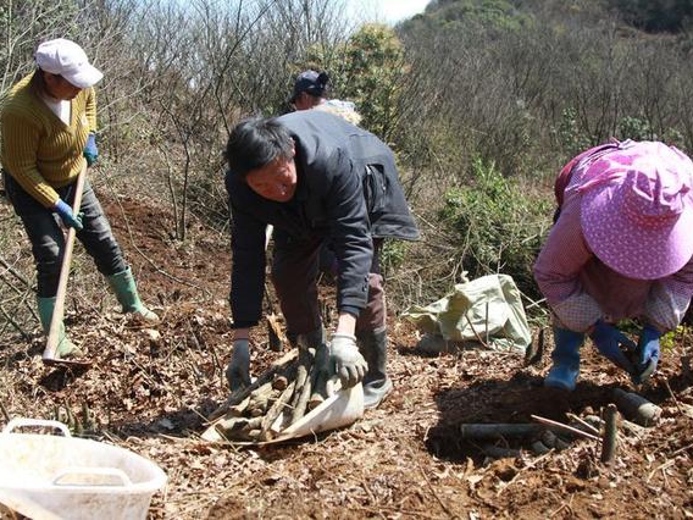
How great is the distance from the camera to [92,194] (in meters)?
5.18

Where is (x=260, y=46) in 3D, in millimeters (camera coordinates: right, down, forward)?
(-1159, -2868, 10944)

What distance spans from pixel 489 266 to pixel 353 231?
484 centimetres

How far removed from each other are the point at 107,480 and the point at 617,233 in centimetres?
205

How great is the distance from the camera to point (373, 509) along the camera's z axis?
2903 mm

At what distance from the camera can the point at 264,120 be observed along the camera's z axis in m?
3.15

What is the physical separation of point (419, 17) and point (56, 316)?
3506cm

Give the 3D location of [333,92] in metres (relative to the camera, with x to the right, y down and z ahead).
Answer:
(-0.15, -2.02, 9.80)

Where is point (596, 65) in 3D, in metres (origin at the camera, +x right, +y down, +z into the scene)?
(6.86, -5.35, 22.35)

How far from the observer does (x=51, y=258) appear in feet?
15.8

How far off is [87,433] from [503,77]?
16.9 meters

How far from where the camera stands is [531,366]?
14.5 feet

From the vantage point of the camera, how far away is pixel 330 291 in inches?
280

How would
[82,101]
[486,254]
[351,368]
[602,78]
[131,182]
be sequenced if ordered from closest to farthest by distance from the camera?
[351,368] → [82,101] → [486,254] → [131,182] → [602,78]

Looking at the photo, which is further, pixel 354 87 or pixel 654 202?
pixel 354 87

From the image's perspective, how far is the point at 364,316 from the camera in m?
3.87

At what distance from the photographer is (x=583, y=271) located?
3484mm

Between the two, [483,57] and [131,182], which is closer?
[131,182]

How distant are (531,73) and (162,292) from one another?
1651 centimetres

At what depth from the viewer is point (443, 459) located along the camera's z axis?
11.7 ft

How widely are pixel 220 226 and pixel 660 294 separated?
6.32 m

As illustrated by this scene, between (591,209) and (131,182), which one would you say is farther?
(131,182)

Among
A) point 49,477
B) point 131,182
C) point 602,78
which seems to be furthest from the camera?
point 602,78
